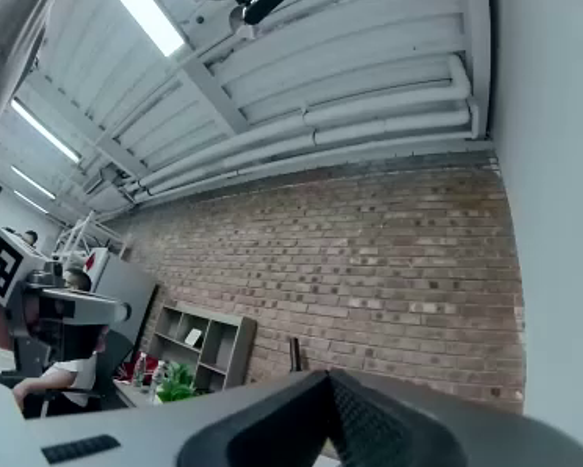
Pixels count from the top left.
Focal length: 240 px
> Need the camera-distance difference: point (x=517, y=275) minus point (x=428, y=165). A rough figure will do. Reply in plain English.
Depth difference is -57 centimetres.
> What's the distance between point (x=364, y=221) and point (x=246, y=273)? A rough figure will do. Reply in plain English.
It comes to 88 centimetres.
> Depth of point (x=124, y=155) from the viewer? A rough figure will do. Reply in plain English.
I'd say 305 centimetres.
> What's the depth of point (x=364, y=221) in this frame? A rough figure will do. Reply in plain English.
Approximately 138 centimetres.
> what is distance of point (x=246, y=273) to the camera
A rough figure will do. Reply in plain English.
About 166 centimetres from the camera.
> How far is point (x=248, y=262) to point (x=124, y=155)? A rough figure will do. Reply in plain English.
Close to 279 centimetres.
